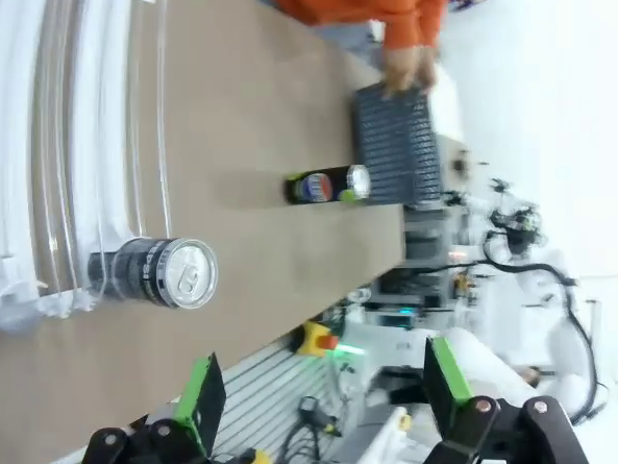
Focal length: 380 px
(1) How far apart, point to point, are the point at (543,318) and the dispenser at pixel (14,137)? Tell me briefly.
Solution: Best guess: 162.1 inches.
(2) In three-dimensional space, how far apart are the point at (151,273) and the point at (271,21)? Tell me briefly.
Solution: Best guess: 21.6 inches.
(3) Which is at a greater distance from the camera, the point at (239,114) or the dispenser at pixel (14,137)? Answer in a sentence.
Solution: My answer is the point at (239,114).
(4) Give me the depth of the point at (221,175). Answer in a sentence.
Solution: It's 20.5 inches away.
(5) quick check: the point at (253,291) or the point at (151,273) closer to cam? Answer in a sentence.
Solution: It looks like the point at (151,273) is nearer.
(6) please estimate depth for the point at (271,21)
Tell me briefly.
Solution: Maybe 24.4 inches.
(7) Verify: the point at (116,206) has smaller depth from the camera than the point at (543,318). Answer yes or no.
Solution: yes
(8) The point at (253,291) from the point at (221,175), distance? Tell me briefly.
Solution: Around 7.2 inches.
